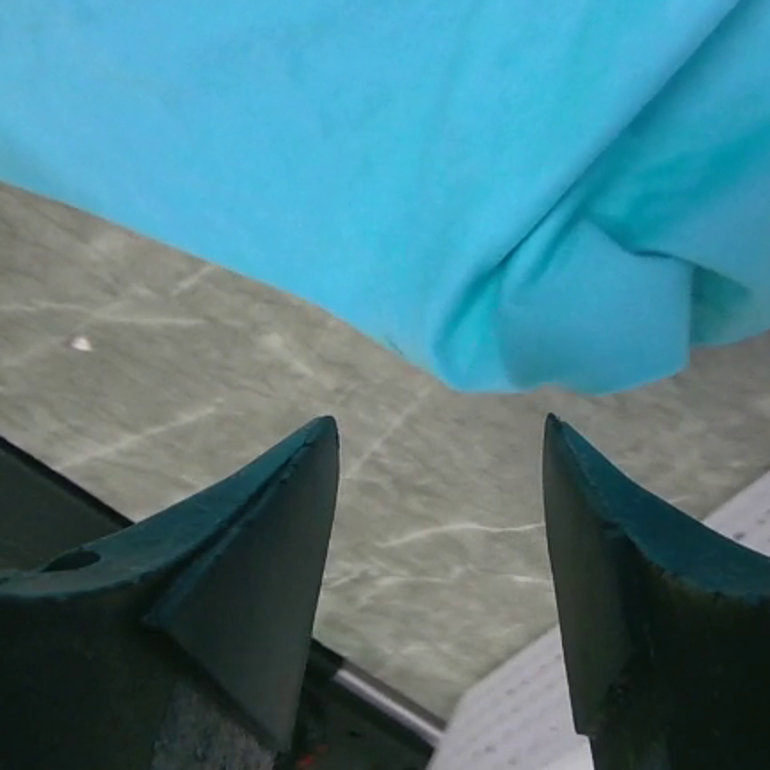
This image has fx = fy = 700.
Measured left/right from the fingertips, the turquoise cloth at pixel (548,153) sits 30 mm to the right.
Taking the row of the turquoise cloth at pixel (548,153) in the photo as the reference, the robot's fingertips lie below it.
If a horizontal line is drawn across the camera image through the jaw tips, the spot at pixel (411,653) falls below it.
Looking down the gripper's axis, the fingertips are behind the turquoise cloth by 92 mm.
